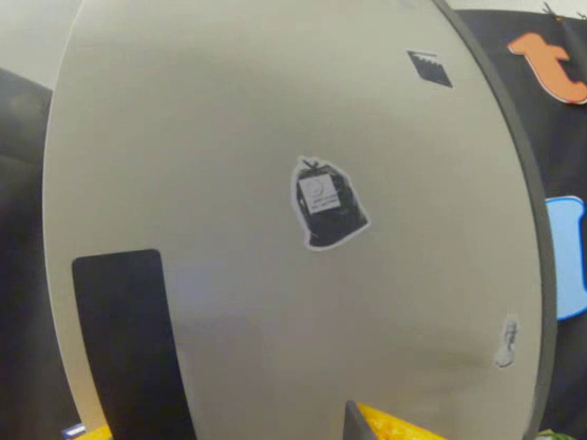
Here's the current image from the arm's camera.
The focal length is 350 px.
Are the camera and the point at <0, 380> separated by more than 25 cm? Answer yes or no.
Yes
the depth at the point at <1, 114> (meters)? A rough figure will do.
Looks like 0.69 m.
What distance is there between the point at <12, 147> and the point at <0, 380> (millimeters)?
It comes to 729 mm.
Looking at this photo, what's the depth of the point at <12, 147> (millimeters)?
Maybe 731 mm.
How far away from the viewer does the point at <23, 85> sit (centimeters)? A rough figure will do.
About 78 cm.
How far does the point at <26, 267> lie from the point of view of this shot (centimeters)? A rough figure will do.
Depth: 72 cm.
